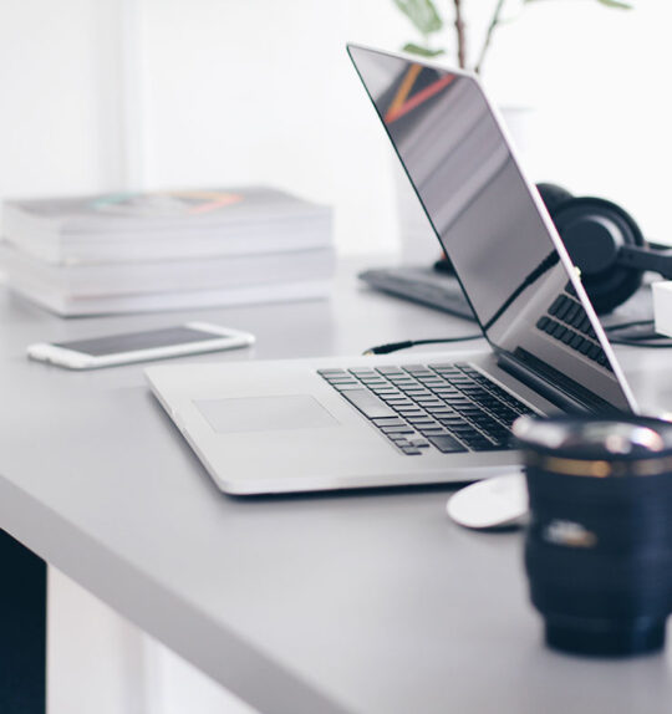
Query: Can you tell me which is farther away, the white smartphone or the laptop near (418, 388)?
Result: The white smartphone.
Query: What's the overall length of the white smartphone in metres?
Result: 0.16 m.
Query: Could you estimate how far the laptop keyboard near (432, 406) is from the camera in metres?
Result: 1.09 m.
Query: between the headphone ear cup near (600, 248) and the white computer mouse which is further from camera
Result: The headphone ear cup.
